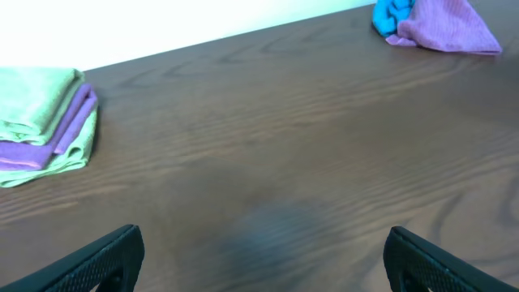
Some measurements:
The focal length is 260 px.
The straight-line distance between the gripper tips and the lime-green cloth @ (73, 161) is 14.2 in.
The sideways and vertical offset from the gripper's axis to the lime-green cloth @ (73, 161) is 10.0 in left and 4.0 in down.
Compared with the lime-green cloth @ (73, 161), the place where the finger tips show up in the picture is lower.
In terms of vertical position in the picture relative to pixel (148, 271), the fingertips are further up.
